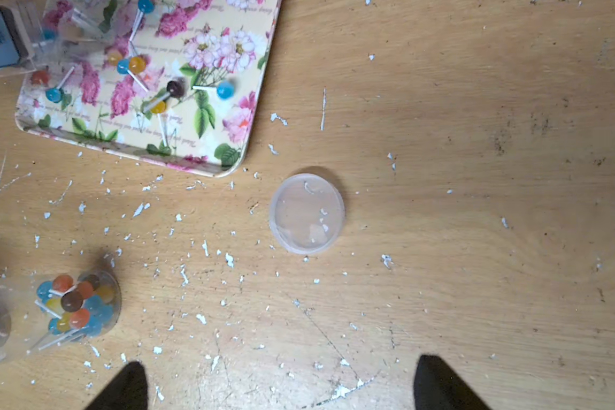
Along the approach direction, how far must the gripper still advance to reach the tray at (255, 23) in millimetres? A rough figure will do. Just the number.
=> 270
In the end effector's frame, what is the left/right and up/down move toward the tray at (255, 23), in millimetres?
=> left 19, up 58
